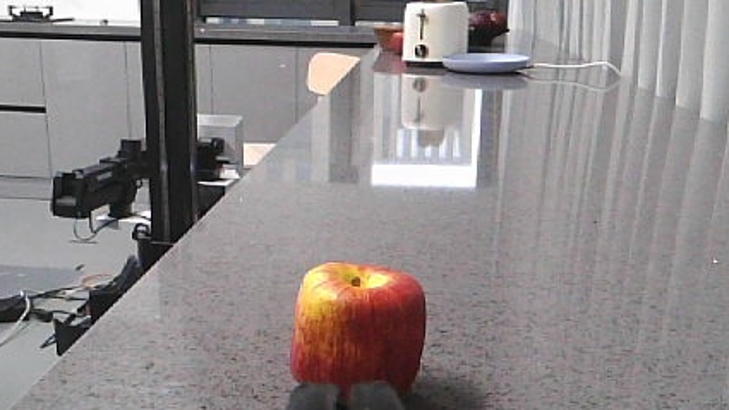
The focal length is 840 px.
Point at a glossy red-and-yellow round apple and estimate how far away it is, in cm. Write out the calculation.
Location: (357, 328)
Endpoints: (293, 324), (424, 337)
Apparent size = √((424 - 293)² + (337 - 324)²) = 132 px
Physical size ≈ 6.3 cm
Depth = focal length · physical size / apparent size = 840 · 6.3 / 132 = 40.1 cm
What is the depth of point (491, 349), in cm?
49.3
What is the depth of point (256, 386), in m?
0.44
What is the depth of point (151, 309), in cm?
54.7
